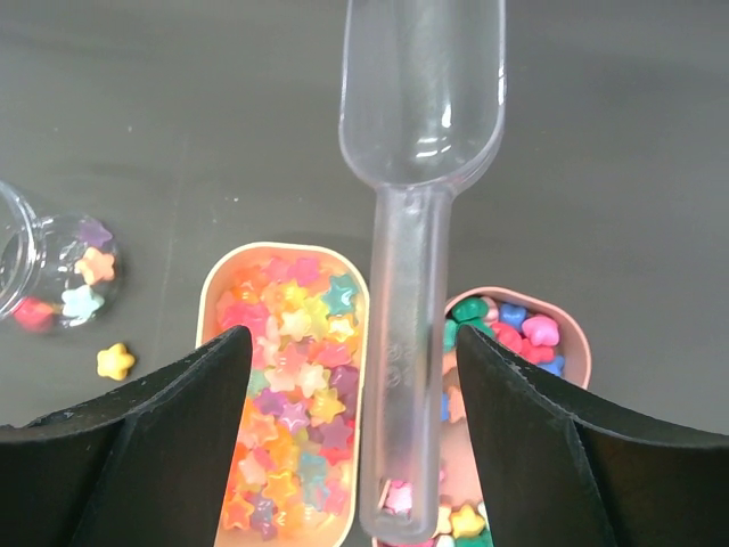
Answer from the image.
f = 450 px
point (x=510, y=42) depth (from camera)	340 mm
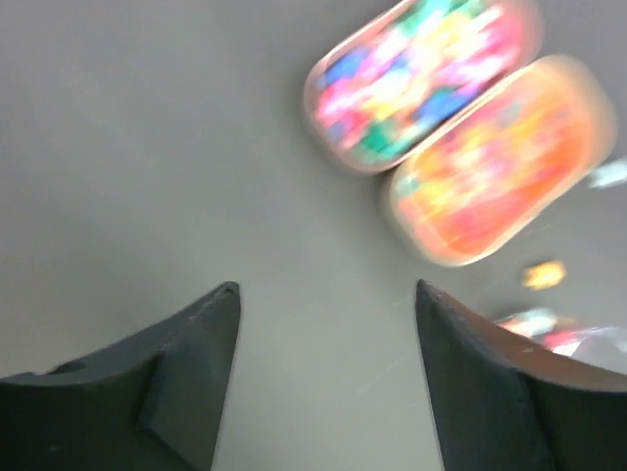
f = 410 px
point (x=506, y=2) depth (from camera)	338 mm
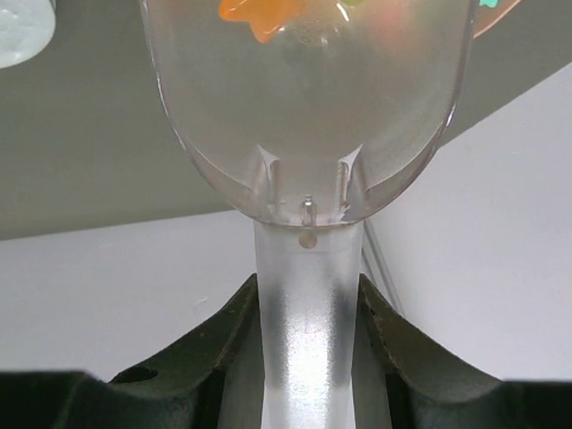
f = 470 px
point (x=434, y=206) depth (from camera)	746 mm
